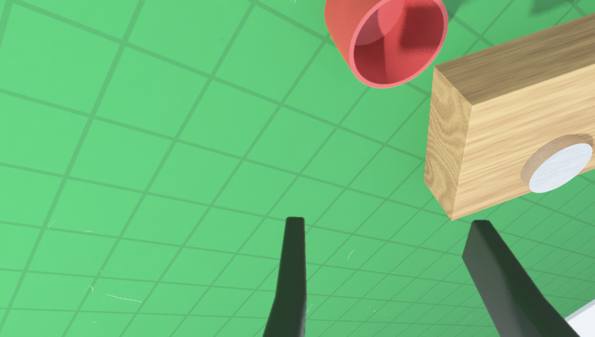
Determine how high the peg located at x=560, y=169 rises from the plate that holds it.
1.0 centimeters

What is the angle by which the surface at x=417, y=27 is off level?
87 deg

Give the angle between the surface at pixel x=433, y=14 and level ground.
89 deg

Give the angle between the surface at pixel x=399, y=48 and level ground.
87 deg

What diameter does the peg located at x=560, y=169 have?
4.7 centimeters

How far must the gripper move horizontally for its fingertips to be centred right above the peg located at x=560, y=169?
21.8 centimeters

